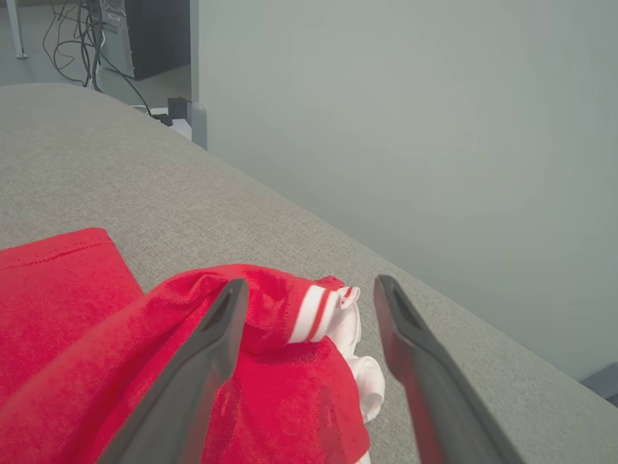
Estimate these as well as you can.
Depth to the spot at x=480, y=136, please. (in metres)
about 0.408 m
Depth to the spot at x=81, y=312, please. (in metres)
about 0.181 m
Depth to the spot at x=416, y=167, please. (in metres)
about 0.472 m
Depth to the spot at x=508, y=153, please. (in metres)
about 0.399 m
